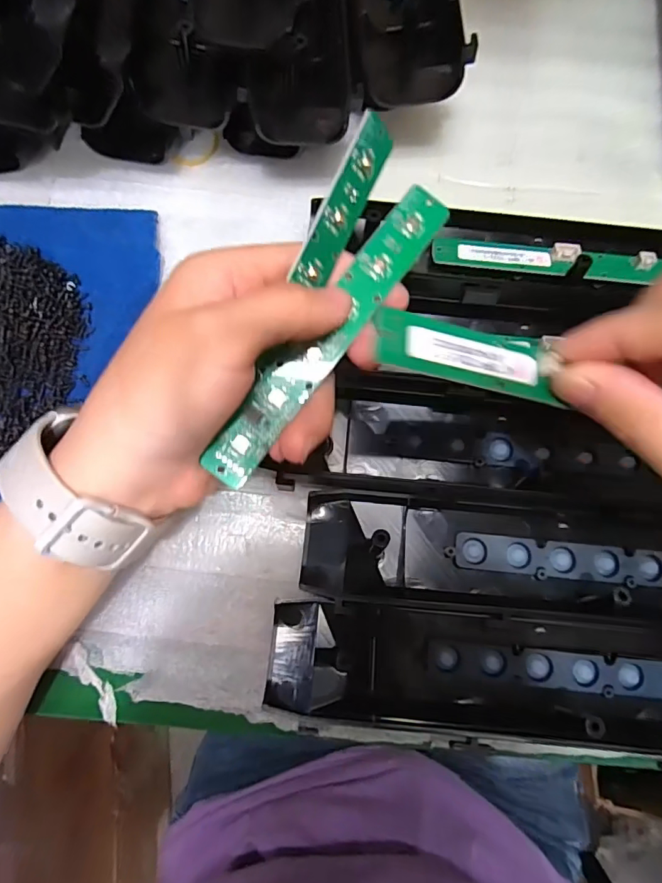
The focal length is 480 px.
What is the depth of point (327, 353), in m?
0.182
